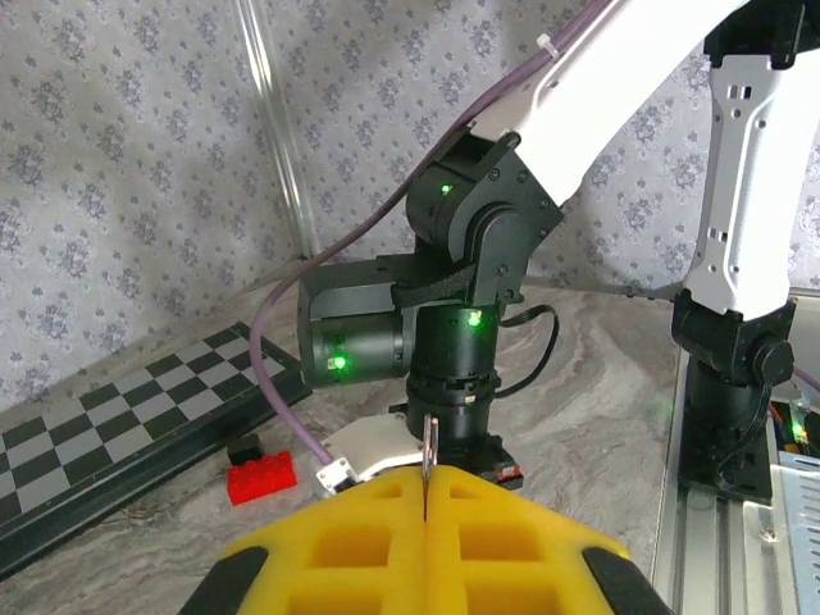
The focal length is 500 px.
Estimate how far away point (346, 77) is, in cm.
86.0
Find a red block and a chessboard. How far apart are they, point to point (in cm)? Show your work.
Red block: at (269, 474), depth: about 48.8 cm
Chessboard: at (95, 451), depth: about 51.3 cm
Gap across the image: about 18.9 cm
Depth gap = 51.3 - 48.8 = 2.5 cm
Straight-line distance = sqrt(gap across the image^2 + depth gap^2) = sqrt(18.9^2 + 2.5^2) = 19.1 cm
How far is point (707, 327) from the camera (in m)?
0.426
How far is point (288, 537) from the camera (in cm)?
6.6
